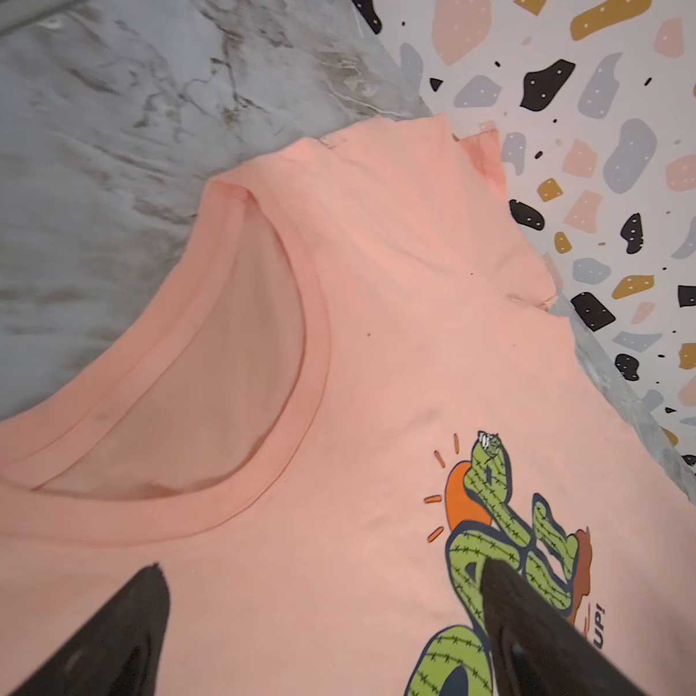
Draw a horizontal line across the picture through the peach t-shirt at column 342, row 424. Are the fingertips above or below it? below
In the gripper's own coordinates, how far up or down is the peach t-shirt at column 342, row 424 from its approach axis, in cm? down 4.7
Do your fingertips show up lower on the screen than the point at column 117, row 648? no
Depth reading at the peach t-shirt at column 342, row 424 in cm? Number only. 23.4
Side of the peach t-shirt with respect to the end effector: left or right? right
